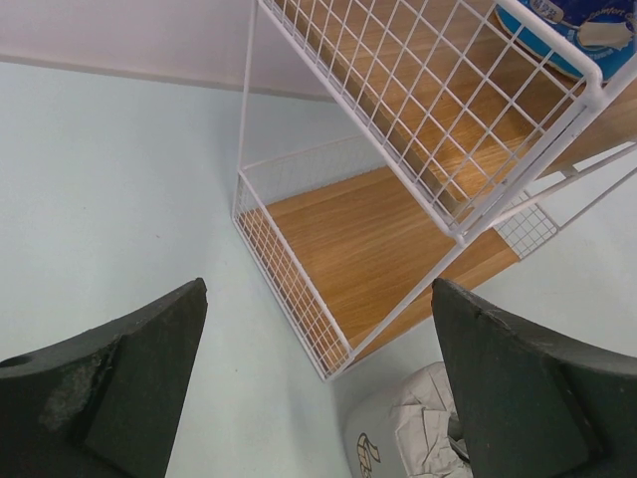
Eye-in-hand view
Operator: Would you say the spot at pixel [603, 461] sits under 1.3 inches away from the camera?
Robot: Nope.
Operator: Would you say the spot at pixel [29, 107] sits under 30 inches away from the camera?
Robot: Yep.
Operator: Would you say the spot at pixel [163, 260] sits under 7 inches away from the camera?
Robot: Nope.
